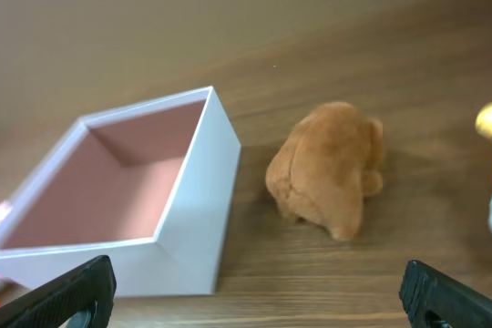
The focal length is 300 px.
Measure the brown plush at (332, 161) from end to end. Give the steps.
True span: about 9.9 cm
Endpoints: (303, 217), (359, 112)
Span in pixels = sqrt((359 - 303)^2 + (217 - 112)^2) = 119 px
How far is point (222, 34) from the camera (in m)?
0.567
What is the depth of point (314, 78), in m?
0.446
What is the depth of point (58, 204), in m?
0.323
